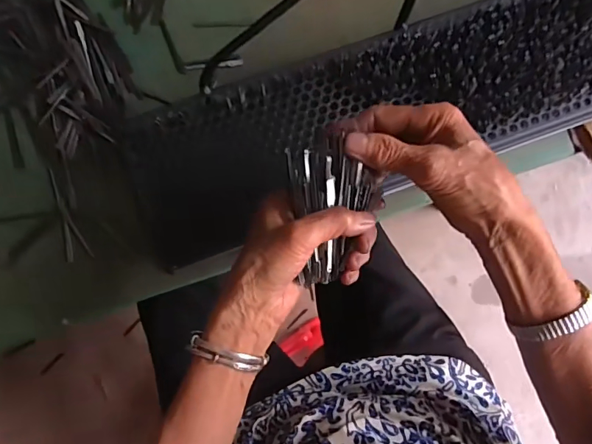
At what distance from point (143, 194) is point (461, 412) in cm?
37.8

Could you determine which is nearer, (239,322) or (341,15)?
(239,322)

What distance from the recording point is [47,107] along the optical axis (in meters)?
0.501

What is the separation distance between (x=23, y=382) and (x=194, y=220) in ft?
2.699

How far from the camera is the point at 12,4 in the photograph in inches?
20.45

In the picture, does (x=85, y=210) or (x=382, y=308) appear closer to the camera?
(x=85, y=210)

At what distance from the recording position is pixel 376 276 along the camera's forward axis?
584mm

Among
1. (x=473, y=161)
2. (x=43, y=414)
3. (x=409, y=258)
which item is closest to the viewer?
(x=473, y=161)

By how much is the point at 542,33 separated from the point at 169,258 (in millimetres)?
421

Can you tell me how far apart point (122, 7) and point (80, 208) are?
9.07 inches

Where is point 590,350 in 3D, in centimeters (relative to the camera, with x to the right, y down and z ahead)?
(22.7, 9.9, 32.9)

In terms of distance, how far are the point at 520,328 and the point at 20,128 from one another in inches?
20.79

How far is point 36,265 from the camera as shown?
0.469 meters

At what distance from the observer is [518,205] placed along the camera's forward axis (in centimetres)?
30.8

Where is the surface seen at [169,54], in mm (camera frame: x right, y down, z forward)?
(-139, -181, 530)

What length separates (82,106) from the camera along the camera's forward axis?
50.4 centimetres

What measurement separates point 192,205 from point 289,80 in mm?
152

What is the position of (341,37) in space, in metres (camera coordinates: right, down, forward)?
(0.054, -0.210, 0.555)

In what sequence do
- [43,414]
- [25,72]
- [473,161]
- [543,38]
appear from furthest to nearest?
[43,414], [25,72], [543,38], [473,161]

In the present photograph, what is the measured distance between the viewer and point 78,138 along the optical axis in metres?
0.498

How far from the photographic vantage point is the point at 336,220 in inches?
12.34

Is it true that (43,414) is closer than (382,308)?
No

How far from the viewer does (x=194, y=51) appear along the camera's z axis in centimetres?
52.7
